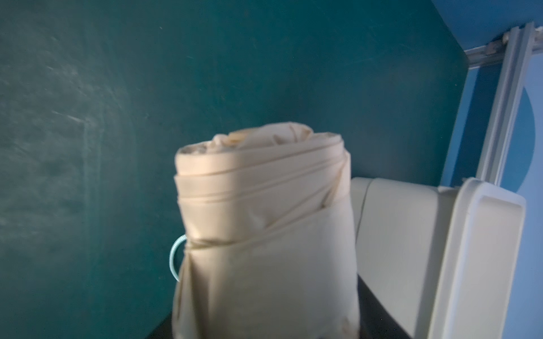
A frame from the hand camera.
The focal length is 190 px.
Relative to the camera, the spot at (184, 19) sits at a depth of 6.9 in.
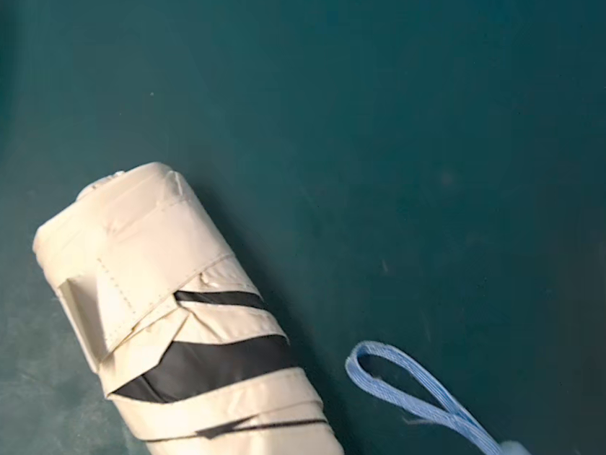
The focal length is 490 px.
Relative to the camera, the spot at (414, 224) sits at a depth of 8.9 in.
